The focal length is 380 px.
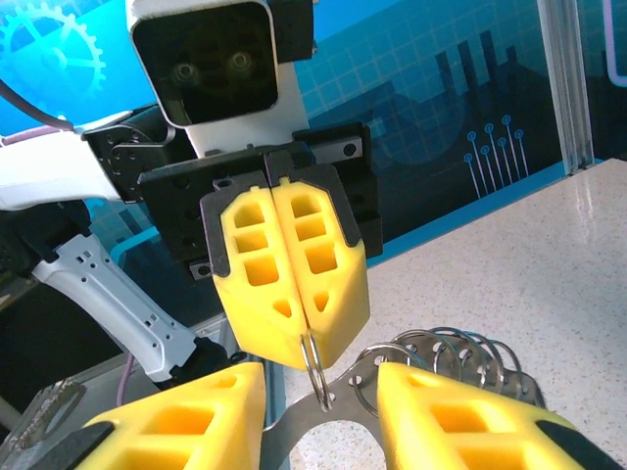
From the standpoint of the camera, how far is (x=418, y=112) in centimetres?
72.4

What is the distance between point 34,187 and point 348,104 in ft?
1.712

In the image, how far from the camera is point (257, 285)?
0.412 feet

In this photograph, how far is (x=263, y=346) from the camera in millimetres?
121

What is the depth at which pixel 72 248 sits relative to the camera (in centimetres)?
42.5

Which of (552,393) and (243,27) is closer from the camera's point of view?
(243,27)

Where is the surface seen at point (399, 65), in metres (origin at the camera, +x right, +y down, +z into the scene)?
(0.152, -0.313, 0.687)

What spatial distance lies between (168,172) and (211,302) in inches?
28.24

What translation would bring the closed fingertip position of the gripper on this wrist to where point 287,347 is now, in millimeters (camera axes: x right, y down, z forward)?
(-9, -3, 20)

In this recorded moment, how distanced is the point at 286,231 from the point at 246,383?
0.201ft

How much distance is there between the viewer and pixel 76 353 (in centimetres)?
139.6

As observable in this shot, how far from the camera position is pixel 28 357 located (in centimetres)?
140.5

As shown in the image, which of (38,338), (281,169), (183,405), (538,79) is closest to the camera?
(183,405)

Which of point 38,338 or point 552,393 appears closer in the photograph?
point 552,393

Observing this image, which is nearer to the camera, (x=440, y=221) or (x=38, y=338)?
(x=440, y=221)

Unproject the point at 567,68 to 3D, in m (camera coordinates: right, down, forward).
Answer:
(0.466, -0.315, 0.699)

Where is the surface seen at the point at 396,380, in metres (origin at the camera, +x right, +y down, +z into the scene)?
(0.017, 0.029, 0.078)

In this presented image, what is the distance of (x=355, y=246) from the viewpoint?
12.6 cm

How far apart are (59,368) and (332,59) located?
1.491m

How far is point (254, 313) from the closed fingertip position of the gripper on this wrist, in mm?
31

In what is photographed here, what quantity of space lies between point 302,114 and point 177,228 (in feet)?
0.240

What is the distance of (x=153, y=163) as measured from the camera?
0.796 ft

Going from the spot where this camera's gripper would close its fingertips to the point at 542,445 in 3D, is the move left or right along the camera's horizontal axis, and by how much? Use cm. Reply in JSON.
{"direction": "right", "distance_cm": 3.2}

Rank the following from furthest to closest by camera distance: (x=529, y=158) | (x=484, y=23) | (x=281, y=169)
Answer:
(x=529, y=158) → (x=484, y=23) → (x=281, y=169)

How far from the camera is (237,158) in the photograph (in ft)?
0.510

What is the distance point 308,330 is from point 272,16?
98 mm

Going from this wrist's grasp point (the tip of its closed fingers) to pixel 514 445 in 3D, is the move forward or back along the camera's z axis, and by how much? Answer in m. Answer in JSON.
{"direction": "back", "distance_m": 0.036}
